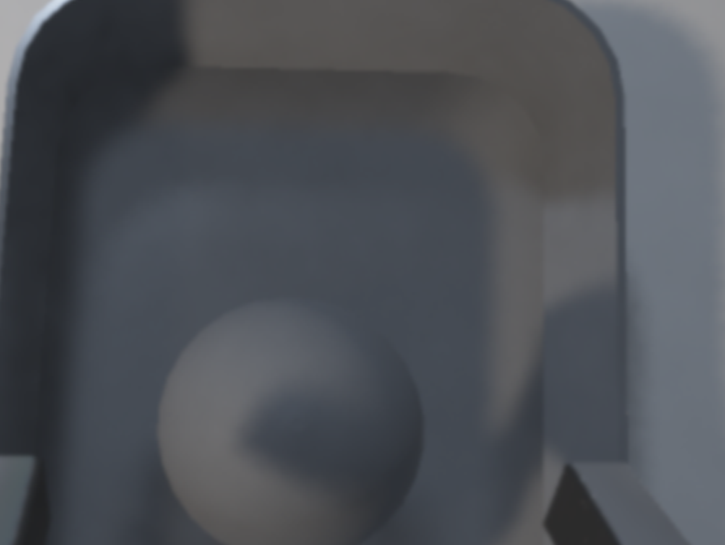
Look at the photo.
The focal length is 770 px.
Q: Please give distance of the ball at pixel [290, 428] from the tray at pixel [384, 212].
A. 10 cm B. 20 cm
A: A. 10 cm
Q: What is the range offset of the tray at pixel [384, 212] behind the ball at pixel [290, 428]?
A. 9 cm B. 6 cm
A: A. 9 cm
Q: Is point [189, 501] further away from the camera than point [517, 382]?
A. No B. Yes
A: A. No
